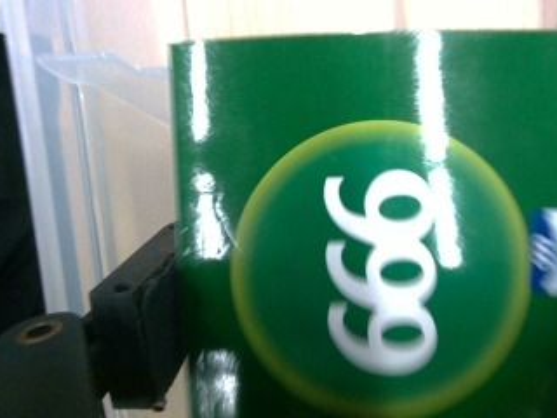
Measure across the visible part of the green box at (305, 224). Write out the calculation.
Physical size: about 6.4 cm
Edges: (180, 224), (533, 224)
Size in the image = 533 - 180 = 353 px
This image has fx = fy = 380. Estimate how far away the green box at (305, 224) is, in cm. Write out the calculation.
Depth = focal length * physical size / size in the image = 380 * 6.4 / 353 = 6.9 cm
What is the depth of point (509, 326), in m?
0.070
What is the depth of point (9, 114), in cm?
18.4
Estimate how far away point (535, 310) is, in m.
0.070
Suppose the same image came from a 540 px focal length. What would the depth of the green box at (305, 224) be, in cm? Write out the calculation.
Depth = focal length * physical size / size in the image = 540 * 6.4 / 353 = 9.8 cm
